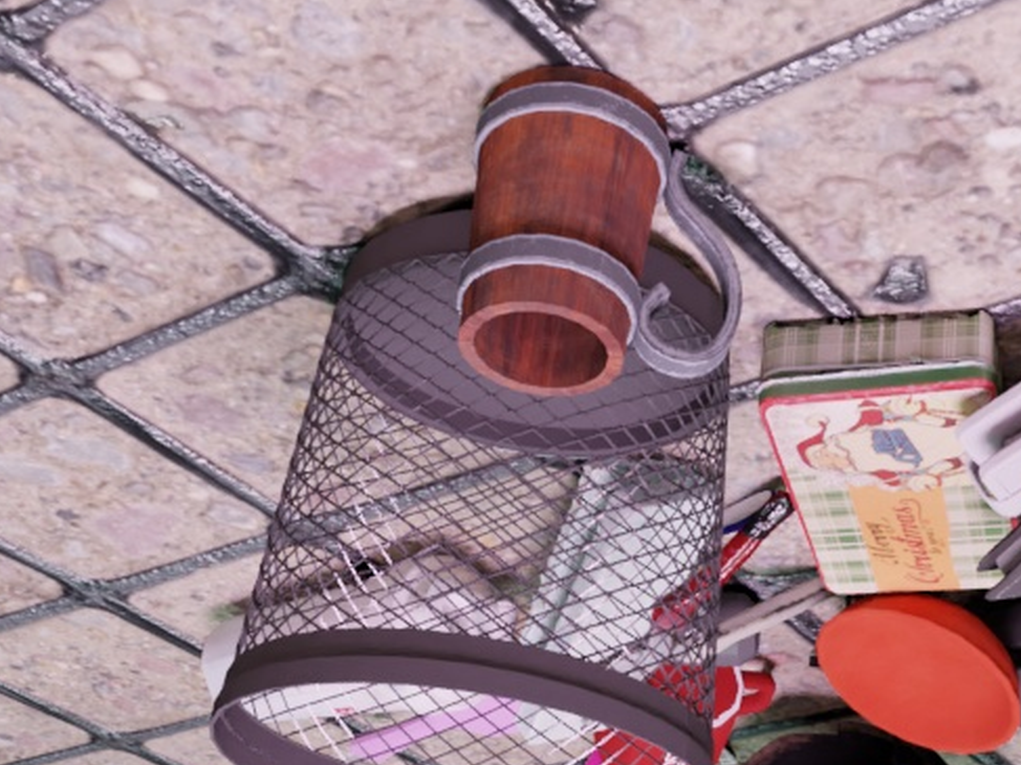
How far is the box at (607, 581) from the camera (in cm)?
107.8
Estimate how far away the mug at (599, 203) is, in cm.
78.1
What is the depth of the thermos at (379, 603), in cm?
119.4
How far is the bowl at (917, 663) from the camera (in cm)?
108.2
